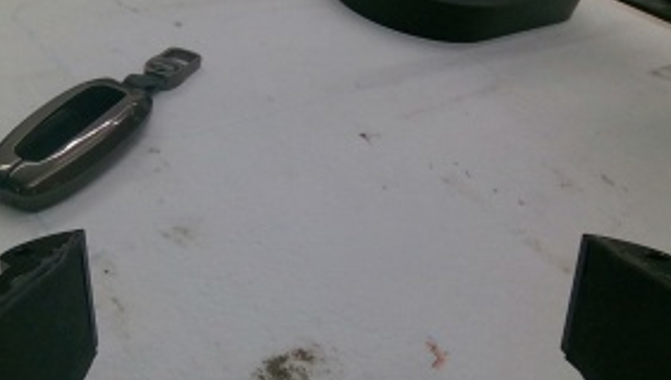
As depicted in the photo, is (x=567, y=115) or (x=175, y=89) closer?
(x=175, y=89)

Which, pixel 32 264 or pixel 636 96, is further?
pixel 636 96

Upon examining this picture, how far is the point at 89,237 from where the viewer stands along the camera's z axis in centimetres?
18.7

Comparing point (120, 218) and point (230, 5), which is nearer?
point (120, 218)

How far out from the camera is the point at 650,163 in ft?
1.153

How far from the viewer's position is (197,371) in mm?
157

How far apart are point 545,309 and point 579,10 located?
48.1 centimetres

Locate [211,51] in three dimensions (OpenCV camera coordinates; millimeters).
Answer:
(-80, -88, 328)

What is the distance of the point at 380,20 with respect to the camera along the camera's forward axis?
1.392 ft

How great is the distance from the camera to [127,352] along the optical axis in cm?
15.5

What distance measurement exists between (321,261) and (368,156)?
85mm

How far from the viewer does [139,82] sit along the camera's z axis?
0.852ft

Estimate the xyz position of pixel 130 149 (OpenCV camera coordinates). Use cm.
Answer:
(-9.6, -1.9, 23.3)

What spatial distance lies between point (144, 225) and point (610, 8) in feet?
2.036

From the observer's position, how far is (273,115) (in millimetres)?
285

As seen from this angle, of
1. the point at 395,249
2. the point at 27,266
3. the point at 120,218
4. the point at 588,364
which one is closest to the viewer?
the point at 27,266

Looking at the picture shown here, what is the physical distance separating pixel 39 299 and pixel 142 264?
0.119 m

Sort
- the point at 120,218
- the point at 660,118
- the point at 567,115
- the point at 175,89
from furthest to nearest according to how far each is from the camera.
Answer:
1. the point at 660,118
2. the point at 567,115
3. the point at 175,89
4. the point at 120,218

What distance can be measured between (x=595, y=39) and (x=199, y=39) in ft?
1.274

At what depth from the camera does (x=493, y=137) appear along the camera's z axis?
1.073 ft

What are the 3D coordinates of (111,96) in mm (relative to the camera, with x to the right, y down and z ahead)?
(-105, -44, 234)

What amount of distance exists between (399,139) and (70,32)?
8.22 inches

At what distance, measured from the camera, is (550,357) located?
20.2 centimetres
